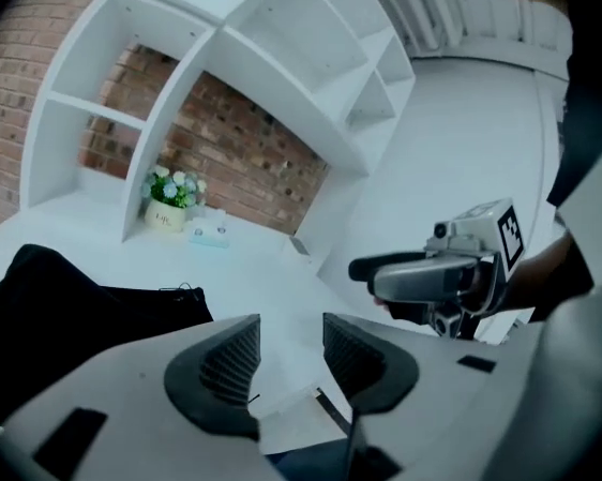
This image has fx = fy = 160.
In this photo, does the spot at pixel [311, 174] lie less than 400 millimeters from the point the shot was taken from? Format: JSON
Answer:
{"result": false}
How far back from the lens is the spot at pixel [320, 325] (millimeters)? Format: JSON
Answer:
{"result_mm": 433}
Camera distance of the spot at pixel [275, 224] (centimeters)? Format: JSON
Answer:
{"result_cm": 86.5}
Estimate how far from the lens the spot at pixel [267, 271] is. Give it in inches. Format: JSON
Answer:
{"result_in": 21.5}
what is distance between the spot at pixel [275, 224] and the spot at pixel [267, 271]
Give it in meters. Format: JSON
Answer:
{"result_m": 0.375}
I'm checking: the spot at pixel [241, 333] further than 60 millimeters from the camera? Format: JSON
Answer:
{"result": true}
